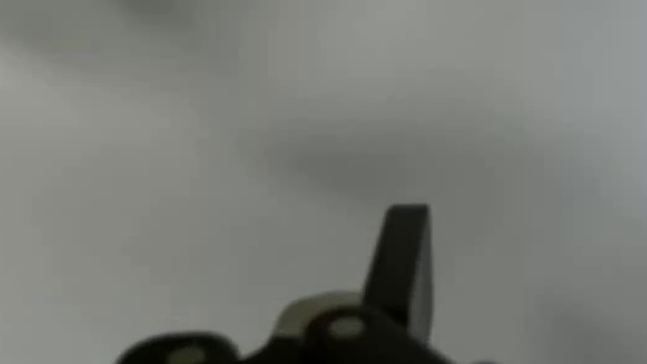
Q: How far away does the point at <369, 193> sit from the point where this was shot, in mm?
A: The point at <369, 193> appears at a camera distance of 227 millimetres.
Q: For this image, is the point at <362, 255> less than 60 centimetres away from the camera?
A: yes
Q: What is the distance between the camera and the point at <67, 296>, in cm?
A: In camera coordinates, the point at <67, 296> has a depth of 24.7 centimetres.
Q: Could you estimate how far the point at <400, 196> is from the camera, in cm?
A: The camera is separated from the point at <400, 196> by 22.5 centimetres.
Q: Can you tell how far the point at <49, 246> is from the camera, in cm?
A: The point at <49, 246> is at a depth of 24.4 centimetres.
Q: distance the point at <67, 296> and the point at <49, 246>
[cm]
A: In the real scene, the point at <67, 296> and the point at <49, 246> are separated by 1.4 centimetres, point to point.
